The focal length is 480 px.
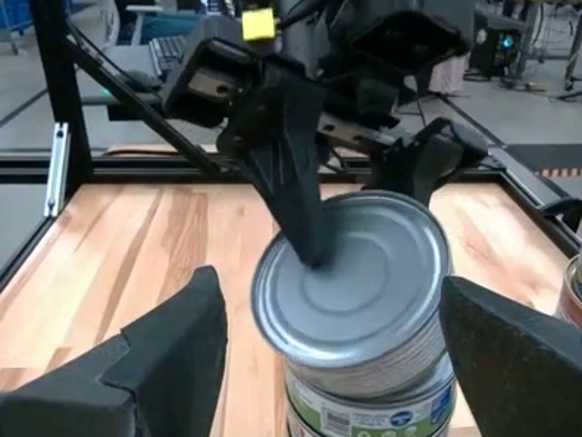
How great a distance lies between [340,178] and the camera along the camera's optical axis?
32.77 inches

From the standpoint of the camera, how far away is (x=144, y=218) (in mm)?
708

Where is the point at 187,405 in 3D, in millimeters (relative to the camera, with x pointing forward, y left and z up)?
(82, 18, -32)

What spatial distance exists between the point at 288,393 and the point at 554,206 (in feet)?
2.04

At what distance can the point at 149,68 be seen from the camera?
3.834 ft

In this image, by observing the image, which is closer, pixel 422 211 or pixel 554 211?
pixel 422 211

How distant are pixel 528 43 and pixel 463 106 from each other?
1205 millimetres

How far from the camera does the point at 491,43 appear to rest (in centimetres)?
460.5

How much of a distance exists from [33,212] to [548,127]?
384.8cm

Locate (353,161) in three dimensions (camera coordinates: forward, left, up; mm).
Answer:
(859, -113, 103)

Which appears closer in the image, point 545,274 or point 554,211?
point 545,274

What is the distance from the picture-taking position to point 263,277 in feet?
0.71

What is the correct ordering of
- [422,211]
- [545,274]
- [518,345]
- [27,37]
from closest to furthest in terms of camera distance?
[518,345] < [422,211] < [545,274] < [27,37]

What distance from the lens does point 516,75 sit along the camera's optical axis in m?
4.60

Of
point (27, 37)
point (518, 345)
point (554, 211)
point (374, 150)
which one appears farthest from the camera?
point (27, 37)

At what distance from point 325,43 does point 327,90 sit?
0.02m

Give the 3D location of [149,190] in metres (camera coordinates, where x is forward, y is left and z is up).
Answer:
(0.783, 0.233, 0.046)

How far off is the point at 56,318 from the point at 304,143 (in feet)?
1.40

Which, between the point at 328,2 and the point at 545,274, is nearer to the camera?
the point at 328,2

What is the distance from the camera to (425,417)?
8.00 inches

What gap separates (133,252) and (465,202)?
0.52 m

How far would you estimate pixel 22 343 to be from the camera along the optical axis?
0.48m

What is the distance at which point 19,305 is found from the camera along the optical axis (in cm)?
53.5
